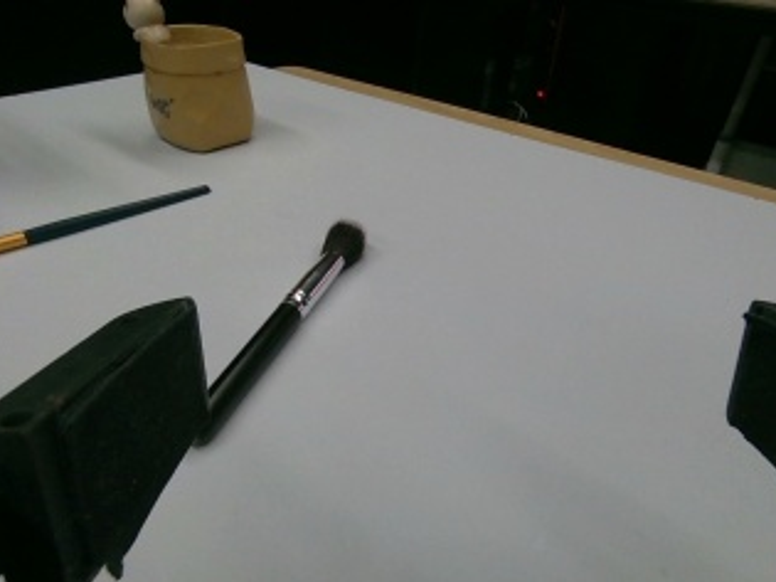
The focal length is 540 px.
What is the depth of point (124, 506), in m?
0.065
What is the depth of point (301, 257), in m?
0.289
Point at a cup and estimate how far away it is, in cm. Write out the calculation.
Pixel: (195, 80)
Edge pixels: (145, 96), (248, 79)
Span in pixels = sqrt((248 - 145)^2 + (96 - 79)^2) = 104 px
True span: about 7.6 cm
Depth = focal length * true span / span in pixels = 540 * 7.6 / 104 = 39.5 cm
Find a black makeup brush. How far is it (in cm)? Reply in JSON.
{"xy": [343, 240], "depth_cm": 27.5}
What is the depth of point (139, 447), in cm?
6.8
